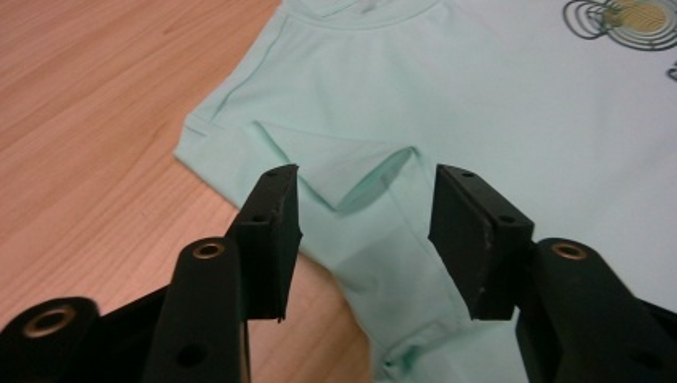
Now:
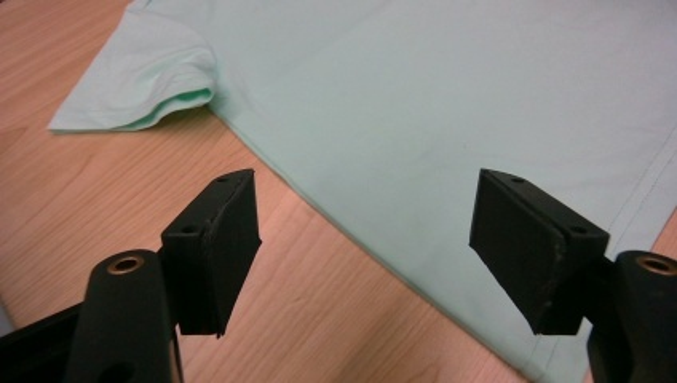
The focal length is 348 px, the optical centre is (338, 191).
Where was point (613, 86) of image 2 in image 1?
out of view
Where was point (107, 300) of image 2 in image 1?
on the gripper
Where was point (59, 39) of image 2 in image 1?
out of view
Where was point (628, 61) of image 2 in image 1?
out of view
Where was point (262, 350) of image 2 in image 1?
out of view
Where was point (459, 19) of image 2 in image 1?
[486, 74]
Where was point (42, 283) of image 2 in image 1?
out of view
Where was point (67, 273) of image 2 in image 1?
out of view
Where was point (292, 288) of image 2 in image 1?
out of view
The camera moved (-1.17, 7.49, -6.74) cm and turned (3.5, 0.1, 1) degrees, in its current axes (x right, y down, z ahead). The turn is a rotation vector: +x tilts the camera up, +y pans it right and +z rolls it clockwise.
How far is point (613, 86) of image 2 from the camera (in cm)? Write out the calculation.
In image 1: out of view, so can't triangulate
Depth: about 21.4 cm
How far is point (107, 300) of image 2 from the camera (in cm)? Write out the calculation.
In image 1: it moves with the camera, so can't triangulate
Depth: about 6.0 cm
